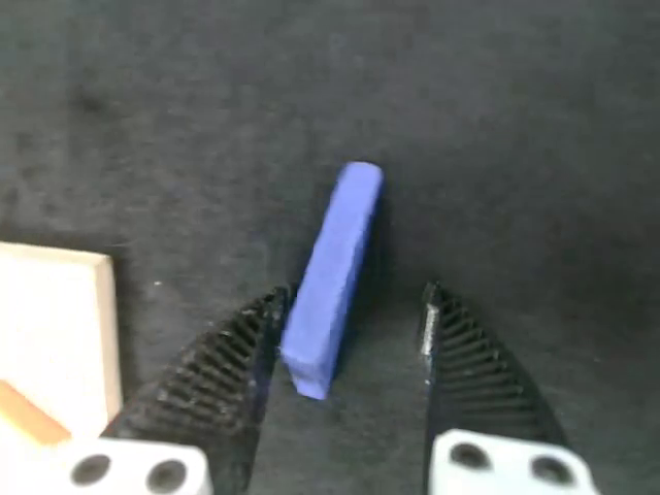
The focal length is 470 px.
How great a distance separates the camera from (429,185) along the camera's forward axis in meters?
0.11

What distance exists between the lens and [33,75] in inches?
4.16

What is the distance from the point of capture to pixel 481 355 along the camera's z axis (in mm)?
100

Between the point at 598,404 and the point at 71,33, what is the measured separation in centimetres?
16.0

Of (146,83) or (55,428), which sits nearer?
(146,83)

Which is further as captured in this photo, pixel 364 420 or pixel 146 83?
pixel 364 420

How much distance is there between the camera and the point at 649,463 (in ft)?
0.44

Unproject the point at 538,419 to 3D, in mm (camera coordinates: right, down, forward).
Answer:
(39, 32, 85)

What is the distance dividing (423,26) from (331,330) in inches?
2.66

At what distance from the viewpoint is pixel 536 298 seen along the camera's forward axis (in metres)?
0.12

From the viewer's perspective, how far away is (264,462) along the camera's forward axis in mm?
140

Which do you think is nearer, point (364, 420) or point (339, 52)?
point (339, 52)

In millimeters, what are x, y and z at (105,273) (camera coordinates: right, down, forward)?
(-54, 8, 118)

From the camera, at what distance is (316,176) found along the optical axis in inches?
4.36

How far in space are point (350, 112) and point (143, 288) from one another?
0.07 meters

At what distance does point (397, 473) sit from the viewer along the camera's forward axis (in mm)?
139

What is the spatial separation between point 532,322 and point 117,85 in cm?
11.5

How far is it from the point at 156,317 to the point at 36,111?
2.24 inches

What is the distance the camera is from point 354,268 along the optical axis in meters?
0.11

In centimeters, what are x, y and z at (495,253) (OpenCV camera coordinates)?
(4.2, 0.3, 11.5)

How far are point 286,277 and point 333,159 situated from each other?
32 millimetres
